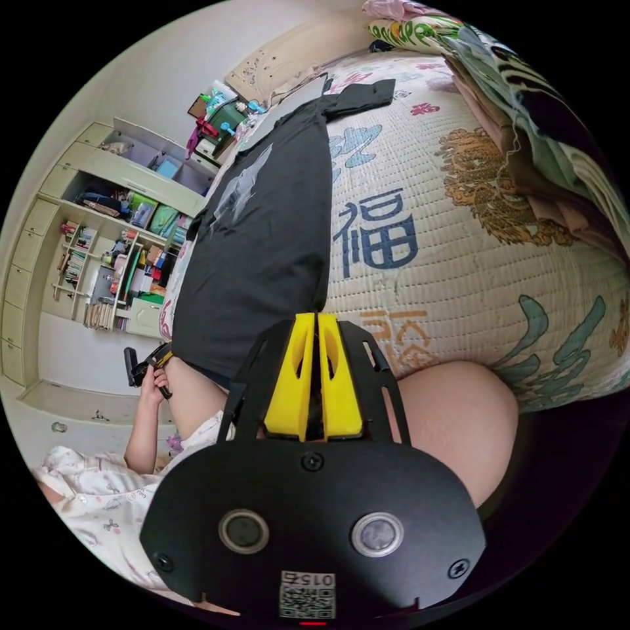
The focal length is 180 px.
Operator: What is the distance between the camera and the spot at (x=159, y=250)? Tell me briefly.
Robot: Roughly 220.9 cm from the viewpoint.
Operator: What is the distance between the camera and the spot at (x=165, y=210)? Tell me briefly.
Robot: Roughly 212.2 cm from the viewpoint.
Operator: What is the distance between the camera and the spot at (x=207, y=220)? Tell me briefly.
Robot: Roughly 58.6 cm from the viewpoint.
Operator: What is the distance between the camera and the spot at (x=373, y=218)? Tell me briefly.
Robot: Roughly 19.0 cm from the viewpoint.
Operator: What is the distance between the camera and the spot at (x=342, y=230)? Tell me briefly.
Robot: Roughly 21.5 cm from the viewpoint.
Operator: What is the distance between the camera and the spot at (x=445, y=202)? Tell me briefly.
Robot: Roughly 13.9 cm from the viewpoint.
